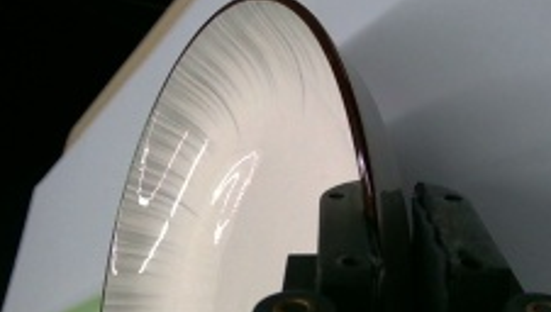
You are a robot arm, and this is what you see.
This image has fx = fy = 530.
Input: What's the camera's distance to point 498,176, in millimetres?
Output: 141 millimetres
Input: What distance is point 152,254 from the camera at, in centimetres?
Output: 21.2 centimetres
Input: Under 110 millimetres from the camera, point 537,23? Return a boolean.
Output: false
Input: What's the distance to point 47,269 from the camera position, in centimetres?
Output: 56.9 centimetres
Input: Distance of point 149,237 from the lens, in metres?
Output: 0.214 metres
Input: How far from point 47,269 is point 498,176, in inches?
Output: 20.9 inches
